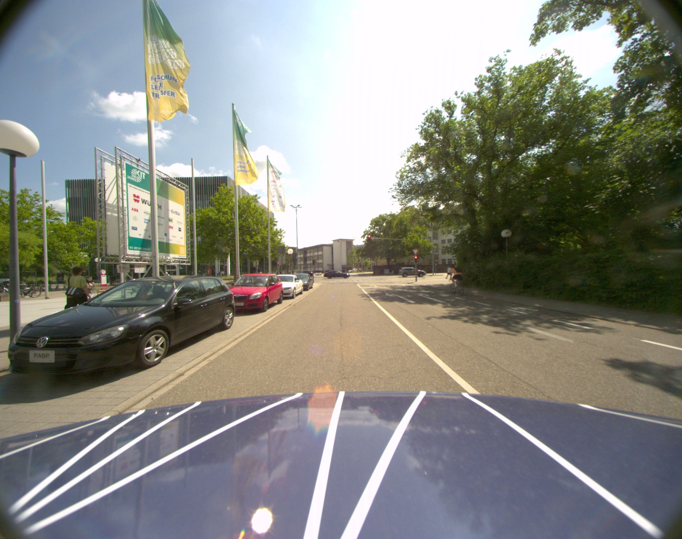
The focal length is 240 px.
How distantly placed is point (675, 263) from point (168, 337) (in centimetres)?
1331

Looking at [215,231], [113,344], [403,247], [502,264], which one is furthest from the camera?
[403,247]

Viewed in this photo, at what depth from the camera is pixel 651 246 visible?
8.39m

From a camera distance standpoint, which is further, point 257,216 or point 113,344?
point 257,216

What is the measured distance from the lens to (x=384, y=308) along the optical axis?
10063mm

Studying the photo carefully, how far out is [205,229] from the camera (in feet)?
85.3

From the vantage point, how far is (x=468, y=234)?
18346 millimetres

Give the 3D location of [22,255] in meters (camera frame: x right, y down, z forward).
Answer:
(-23.66, -1.23, 17.71)

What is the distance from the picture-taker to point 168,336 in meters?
4.28

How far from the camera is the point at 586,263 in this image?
9606mm

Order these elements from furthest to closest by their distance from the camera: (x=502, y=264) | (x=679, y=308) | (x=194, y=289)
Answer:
(x=502, y=264)
(x=679, y=308)
(x=194, y=289)

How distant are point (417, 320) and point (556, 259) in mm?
8576

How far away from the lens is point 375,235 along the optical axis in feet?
211

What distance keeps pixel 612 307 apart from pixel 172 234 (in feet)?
56.1

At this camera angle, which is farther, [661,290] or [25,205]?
[25,205]

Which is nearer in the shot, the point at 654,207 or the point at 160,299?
the point at 160,299

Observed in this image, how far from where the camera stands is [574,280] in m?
10.1

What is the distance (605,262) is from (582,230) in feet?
29.5

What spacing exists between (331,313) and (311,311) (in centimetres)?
101

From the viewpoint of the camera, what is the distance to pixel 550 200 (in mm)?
13529

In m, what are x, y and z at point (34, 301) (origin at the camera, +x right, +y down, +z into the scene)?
(-21.53, 2.03, 16.77)

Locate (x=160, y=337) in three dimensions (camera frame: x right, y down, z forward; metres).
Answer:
(-3.19, 1.15, 4.21)

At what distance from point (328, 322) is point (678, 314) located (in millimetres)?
10362
